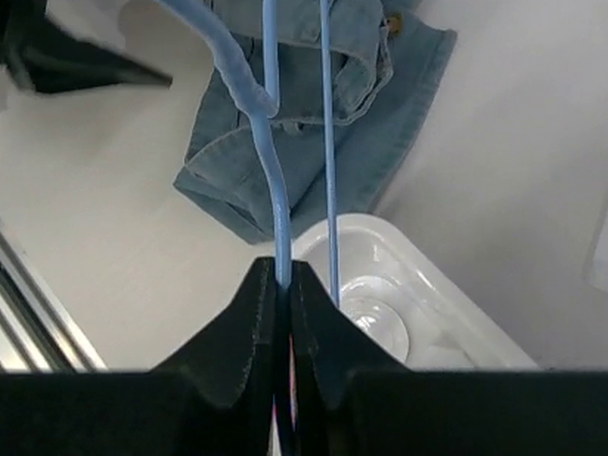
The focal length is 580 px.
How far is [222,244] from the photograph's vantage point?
20.94 inches

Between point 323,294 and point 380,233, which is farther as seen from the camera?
point 380,233

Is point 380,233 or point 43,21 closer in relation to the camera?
point 43,21

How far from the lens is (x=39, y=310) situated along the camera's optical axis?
0.558 meters

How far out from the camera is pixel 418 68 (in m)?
0.517

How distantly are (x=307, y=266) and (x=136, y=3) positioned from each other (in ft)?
1.752

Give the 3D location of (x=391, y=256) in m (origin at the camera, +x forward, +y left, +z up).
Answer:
(0.350, -0.052, -0.016)

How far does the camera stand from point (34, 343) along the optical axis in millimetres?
554

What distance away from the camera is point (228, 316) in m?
0.103

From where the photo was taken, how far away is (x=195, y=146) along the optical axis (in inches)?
19.84

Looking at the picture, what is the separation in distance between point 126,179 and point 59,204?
7.5 centimetres

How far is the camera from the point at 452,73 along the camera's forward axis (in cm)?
51.4

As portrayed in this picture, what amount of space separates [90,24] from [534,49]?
0.370 meters

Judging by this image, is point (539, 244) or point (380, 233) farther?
point (539, 244)

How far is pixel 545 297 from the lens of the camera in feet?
1.562

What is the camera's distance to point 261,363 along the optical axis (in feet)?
0.275

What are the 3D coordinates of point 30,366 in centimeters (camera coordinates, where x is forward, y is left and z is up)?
(55.1, 26.2, -13.3)

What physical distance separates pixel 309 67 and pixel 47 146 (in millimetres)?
283

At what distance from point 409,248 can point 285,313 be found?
237 millimetres

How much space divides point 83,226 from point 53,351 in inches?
4.80

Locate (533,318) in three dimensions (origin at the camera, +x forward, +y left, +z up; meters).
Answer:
(0.476, -0.186, -0.073)

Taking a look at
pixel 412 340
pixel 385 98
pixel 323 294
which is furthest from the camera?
pixel 385 98

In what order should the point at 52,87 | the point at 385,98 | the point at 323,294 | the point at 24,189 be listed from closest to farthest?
the point at 323,294 < the point at 52,87 < the point at 385,98 < the point at 24,189
